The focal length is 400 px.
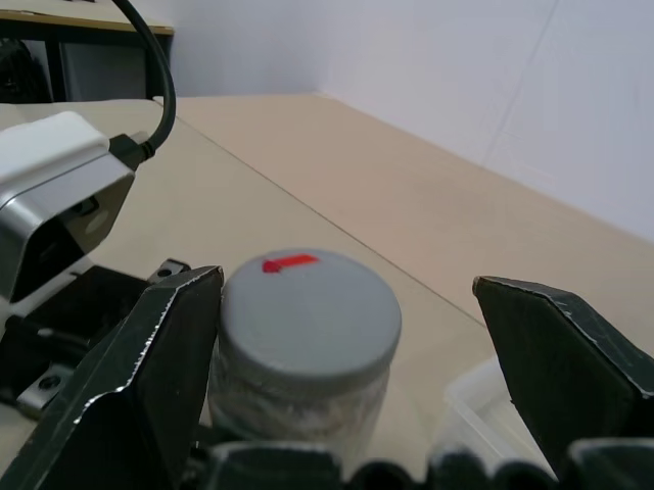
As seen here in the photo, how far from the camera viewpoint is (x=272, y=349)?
85 mm

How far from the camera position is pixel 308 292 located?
0.098m

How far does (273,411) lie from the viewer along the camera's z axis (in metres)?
0.092

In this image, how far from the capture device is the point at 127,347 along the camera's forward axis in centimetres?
6.2

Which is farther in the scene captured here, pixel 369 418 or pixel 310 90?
pixel 310 90

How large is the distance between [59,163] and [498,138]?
0.681m

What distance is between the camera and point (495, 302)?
0.304 feet

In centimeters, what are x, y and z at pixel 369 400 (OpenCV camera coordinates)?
(1.2, 3.8, 9.8)

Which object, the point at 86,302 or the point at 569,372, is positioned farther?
the point at 86,302

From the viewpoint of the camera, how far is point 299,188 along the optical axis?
0.482 metres

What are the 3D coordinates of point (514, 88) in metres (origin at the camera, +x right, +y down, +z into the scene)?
(0.302, -0.247, 0.628)

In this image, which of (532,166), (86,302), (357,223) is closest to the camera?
(86,302)

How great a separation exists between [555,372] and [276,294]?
59 mm

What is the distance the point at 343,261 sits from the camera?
0.113 meters

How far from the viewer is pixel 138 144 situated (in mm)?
153

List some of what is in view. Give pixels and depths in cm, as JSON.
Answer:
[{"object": "grey lid", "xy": [308, 307], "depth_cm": 9.3}]

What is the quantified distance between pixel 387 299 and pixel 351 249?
28.7cm

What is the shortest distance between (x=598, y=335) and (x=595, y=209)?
0.652m
